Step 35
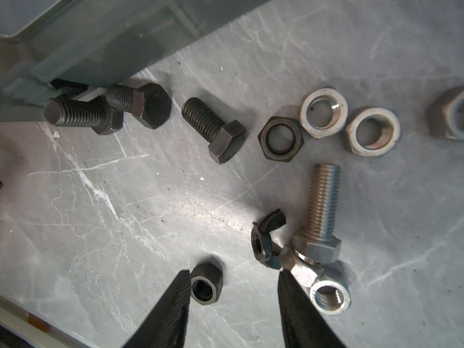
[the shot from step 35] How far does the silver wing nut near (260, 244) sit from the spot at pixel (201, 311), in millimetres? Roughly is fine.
85mm
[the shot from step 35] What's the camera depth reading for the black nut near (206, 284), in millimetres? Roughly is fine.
153mm
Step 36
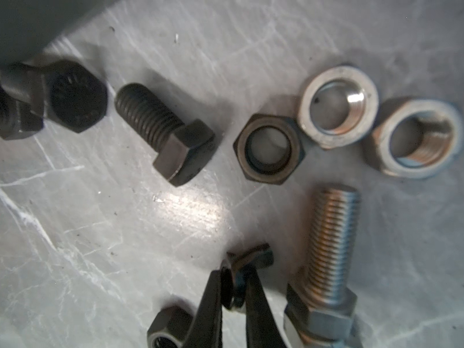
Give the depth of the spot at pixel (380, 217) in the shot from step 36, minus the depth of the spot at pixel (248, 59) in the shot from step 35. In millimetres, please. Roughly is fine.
-37mm
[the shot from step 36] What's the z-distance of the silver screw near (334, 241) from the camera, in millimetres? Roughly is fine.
71mm
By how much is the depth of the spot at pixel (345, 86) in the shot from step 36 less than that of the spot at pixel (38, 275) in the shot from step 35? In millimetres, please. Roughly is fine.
148mm
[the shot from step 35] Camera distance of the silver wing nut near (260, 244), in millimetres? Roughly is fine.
130mm
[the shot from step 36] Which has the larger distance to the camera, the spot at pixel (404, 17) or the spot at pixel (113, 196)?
the spot at pixel (113, 196)
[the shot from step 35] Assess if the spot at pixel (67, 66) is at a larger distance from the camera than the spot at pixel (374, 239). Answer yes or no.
no
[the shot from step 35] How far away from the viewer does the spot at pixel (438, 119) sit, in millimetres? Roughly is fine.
94mm
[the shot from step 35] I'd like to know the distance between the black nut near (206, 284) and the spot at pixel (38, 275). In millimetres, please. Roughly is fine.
196mm
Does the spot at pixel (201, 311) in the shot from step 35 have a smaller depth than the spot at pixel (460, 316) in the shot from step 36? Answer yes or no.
no
